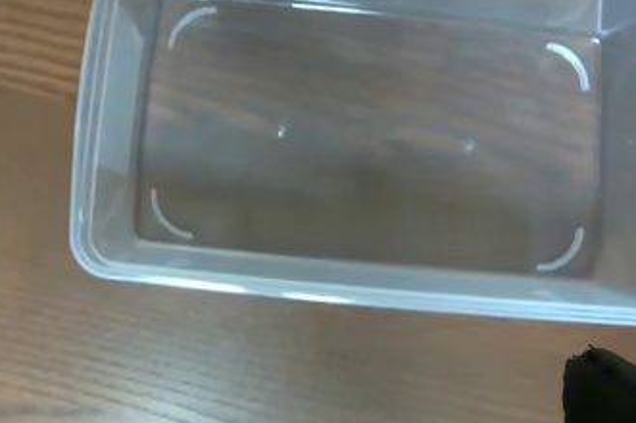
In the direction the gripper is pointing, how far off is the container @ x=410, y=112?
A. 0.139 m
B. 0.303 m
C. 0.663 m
B
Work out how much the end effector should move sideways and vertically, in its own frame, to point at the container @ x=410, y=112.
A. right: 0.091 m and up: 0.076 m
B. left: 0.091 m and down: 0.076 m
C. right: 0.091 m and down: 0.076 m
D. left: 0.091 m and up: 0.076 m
C
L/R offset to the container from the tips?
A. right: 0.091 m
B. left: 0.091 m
A
